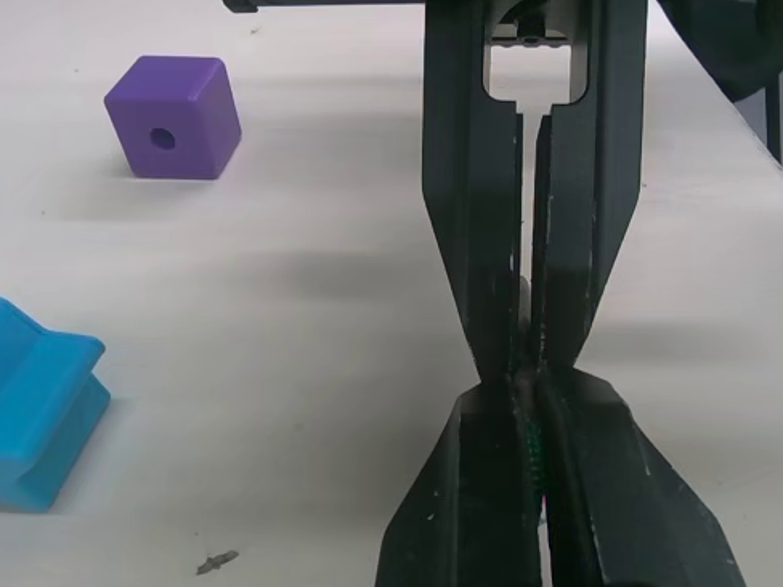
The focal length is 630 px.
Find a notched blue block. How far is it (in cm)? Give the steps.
Position in the image: (20, 425)
Edge pixels: (33, 321), (33, 512)
Apparent span = 512 − 321 = 191 px
Physical span ≈ 3.5 cm
Distance = focal length × physical span / apparent span = 630 × 3.5 / 191 = 11.5 cm
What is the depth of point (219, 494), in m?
0.12
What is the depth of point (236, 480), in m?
0.12
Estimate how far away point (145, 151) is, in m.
0.19
